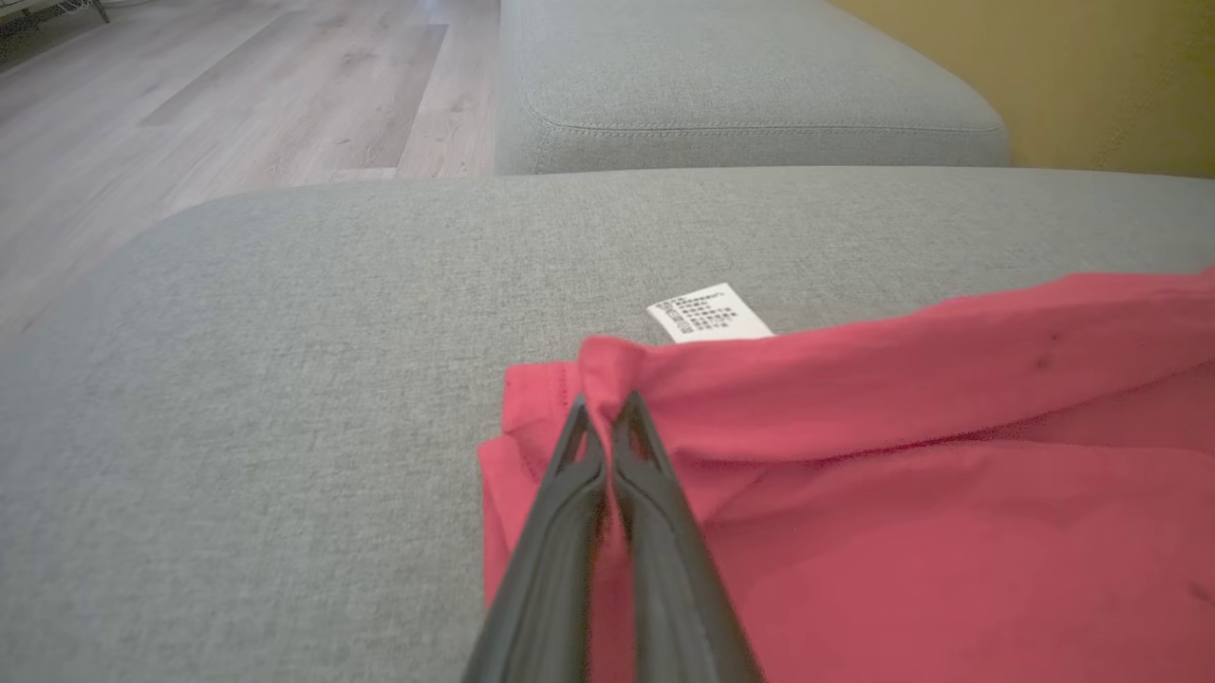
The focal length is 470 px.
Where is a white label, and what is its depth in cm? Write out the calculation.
Position in the image: (711, 313)
Edge pixels: (651, 316), (751, 309)
Size in the image = sqrt((751 - 651)^2 + (316 - 309)^2) = 100 px
Actual size ≈ 4.0 cm
Distance = focal length * actual size / size in the image = 470 * 4.0 / 100 = 18.8 cm
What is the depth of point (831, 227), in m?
0.230
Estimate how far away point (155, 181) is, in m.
0.954
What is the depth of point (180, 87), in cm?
131.3
